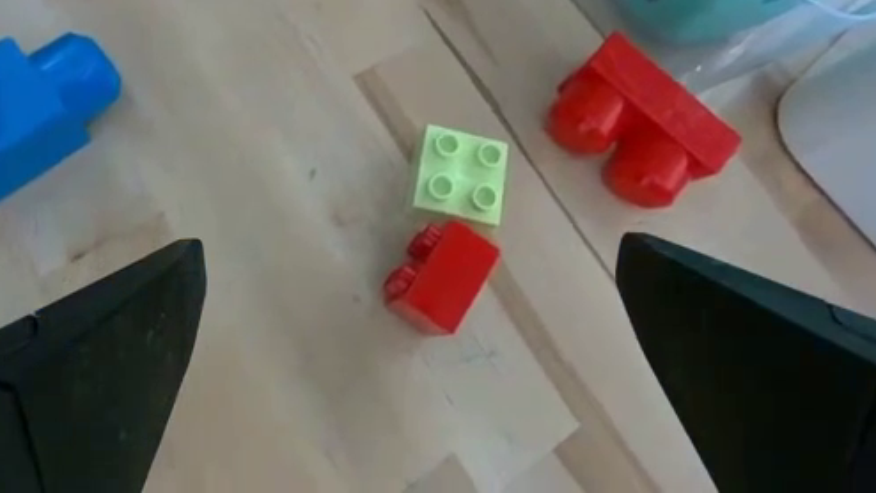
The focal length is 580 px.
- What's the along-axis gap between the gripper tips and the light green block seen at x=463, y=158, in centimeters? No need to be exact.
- roughly 10 cm
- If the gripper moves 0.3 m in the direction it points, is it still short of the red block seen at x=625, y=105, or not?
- no
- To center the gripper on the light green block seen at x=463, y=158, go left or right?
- right
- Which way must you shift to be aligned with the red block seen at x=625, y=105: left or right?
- right
